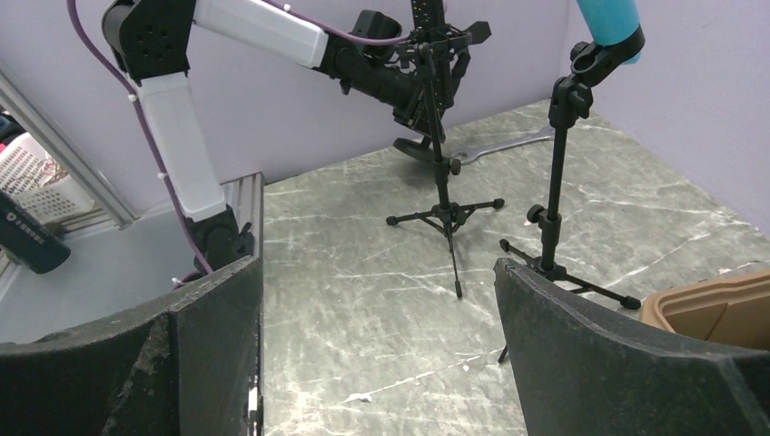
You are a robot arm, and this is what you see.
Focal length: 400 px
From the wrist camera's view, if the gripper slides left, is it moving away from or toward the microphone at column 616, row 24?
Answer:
away from
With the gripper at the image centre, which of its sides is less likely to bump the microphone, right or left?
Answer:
left
